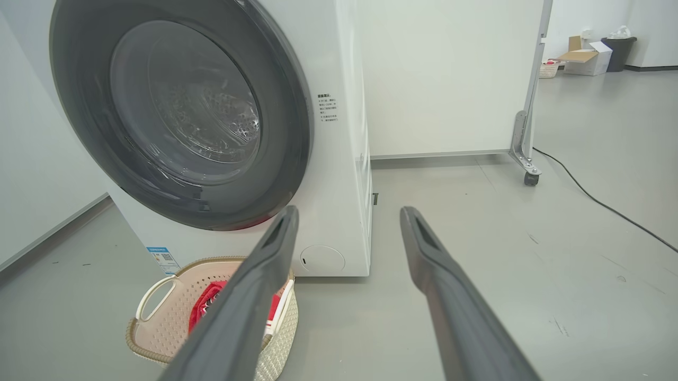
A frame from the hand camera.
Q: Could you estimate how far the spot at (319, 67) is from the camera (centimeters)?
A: ~40.6 centimeters
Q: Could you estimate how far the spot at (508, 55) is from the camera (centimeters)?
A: ~86.6 centimeters
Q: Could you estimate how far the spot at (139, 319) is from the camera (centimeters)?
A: ~48.7 centimeters
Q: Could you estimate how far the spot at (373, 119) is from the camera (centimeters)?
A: ~106.0 centimeters
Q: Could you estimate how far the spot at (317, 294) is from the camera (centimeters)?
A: ~67.8 centimeters
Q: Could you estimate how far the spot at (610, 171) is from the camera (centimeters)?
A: ~95.8 centimeters
